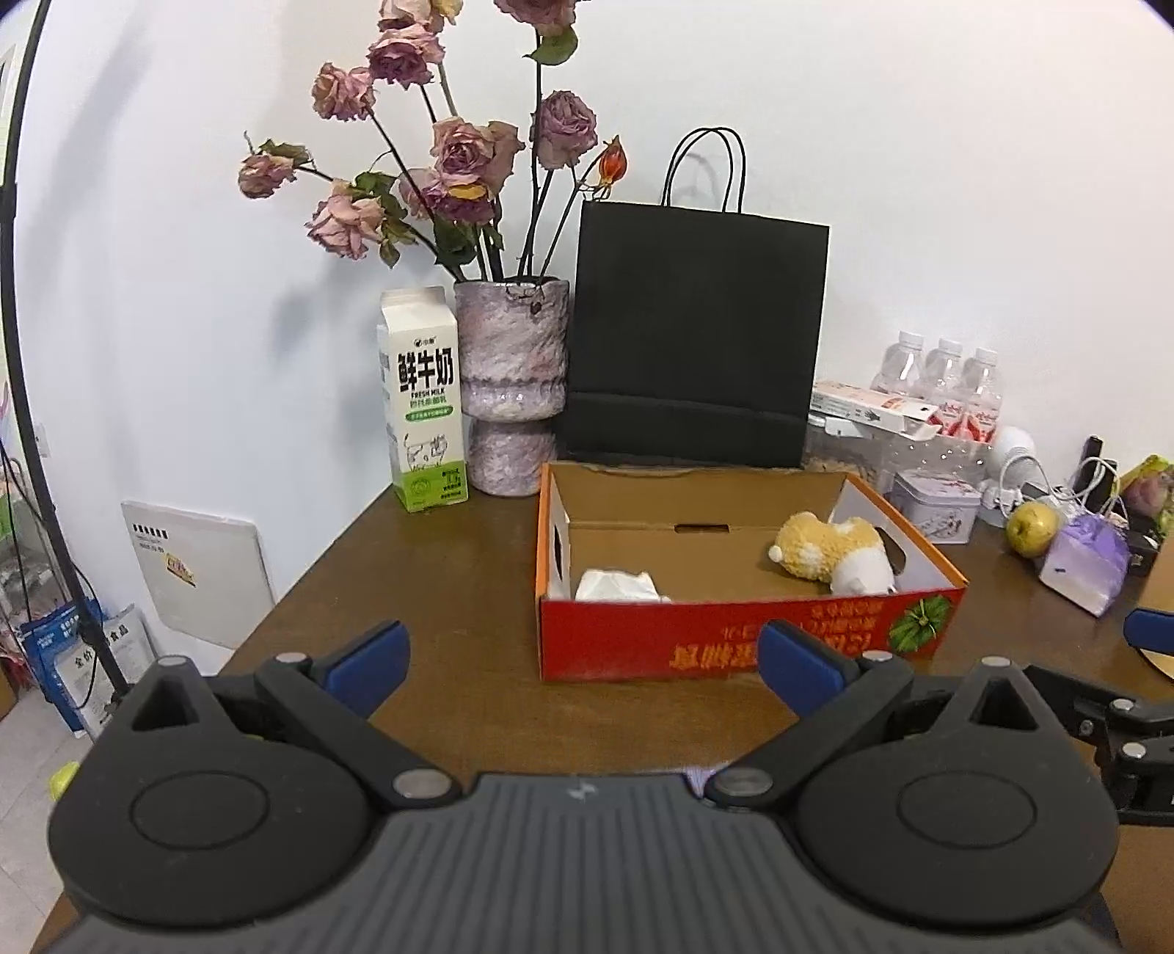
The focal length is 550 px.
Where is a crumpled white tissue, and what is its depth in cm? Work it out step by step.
Pixel: (617, 585)
Edge pixels: (577, 585), (654, 585)
Apparent span = 654 - 577 = 77 px
True span ≈ 6.3 cm
Distance = focal length · true span / apparent span = 550 · 6.3 / 77 = 45.0 cm
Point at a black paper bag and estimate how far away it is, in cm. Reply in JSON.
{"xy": [694, 342], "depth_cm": 52.7}
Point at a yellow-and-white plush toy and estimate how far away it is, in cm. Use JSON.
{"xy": [833, 552], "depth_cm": 44.3}
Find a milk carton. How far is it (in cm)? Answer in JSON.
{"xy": [424, 401], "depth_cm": 53.5}
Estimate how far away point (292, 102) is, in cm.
54.4
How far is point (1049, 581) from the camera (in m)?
0.444
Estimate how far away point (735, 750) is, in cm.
30.0
